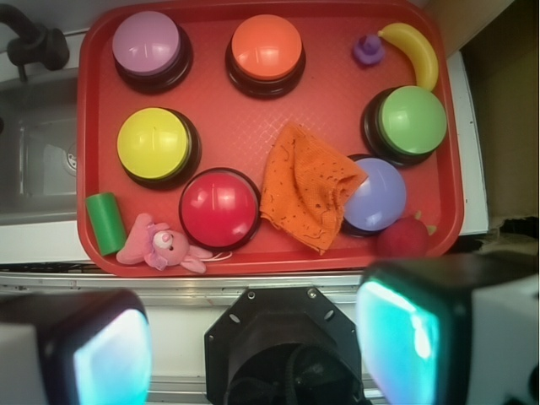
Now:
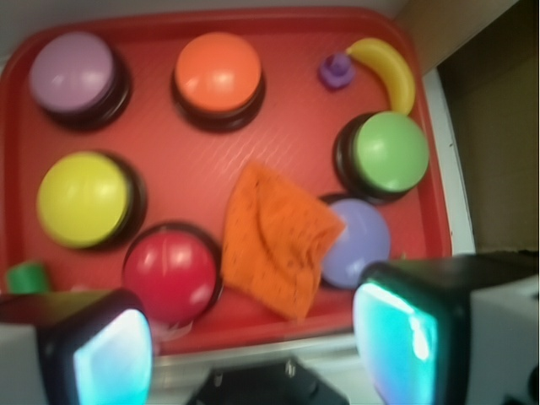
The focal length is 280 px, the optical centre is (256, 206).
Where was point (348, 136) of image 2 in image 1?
[374, 105]
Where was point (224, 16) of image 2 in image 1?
[273, 1]
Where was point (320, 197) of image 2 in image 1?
[347, 156]
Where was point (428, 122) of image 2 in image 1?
[449, 99]
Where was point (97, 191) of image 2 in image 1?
[162, 140]
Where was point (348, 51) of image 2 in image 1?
[379, 33]
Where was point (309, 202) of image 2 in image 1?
[337, 155]
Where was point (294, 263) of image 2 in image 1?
[321, 205]
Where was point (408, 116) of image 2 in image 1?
[431, 92]
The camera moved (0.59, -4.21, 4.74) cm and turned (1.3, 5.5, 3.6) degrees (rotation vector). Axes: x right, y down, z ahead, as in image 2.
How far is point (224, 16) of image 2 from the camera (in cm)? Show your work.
Same point in image 1: (273, 1)
Lens distortion: too large to triangulate
Estimated depth ≈ 26.3 cm
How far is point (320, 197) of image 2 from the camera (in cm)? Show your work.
Same point in image 1: (347, 156)
Lens distortion: small
Corrected for the turn = (347, 156) rotated by (-1.3, -5.5, -3.6) degrees = (315, 159)
Disparity in y = 159 - 197 = -38 px
Pixels from centre = 159 - 206 = -47 px
Depth = (focal length * move down - pixels from centre * move ahead) / disparity = (280 * (-4.21) - (-47) * 4.74) / (-38) = (-1178.8 - (-222.78)) / (-38) = -956.02 / (-38) = 25.2 cm
